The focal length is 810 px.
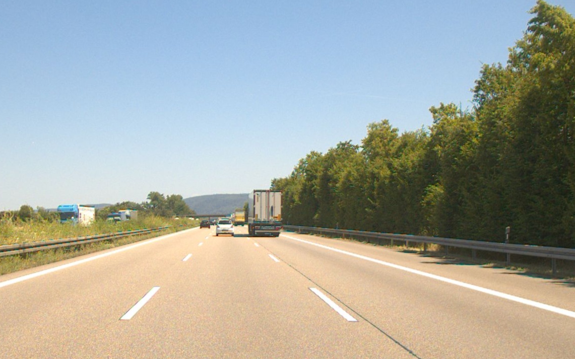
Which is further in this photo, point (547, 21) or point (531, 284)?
point (547, 21)

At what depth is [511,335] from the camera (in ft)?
36.3

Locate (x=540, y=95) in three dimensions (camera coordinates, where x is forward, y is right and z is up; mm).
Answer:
(30882, 9356, 2948)

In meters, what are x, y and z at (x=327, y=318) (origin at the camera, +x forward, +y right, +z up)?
(12.57, 0.62, -2.06)

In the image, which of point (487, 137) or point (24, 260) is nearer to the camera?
point (24, 260)

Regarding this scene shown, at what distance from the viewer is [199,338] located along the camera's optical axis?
10.4 metres

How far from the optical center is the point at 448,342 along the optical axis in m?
10.5

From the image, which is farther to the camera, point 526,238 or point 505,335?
point 526,238

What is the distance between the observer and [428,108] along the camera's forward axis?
5233cm

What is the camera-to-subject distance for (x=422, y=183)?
5061 cm

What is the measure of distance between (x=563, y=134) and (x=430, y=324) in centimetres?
2138

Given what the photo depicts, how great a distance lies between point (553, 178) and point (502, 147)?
395cm

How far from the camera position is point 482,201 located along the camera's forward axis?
3622 centimetres

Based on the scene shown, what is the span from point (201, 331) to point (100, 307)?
3.35 meters

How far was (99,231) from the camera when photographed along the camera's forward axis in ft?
140

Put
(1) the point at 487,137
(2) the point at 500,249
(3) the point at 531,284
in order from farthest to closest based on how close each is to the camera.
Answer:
1. (1) the point at 487,137
2. (2) the point at 500,249
3. (3) the point at 531,284

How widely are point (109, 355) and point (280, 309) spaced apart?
5.31m

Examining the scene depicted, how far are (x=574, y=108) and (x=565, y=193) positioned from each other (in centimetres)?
344

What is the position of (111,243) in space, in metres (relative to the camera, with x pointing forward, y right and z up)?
(43.77, -9.56, -3.33)

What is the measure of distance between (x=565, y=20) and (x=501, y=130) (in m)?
5.64

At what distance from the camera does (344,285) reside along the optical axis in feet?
63.7

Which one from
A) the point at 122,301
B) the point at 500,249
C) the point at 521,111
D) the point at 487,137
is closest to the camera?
the point at 122,301

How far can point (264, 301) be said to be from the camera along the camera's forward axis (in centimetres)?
1527
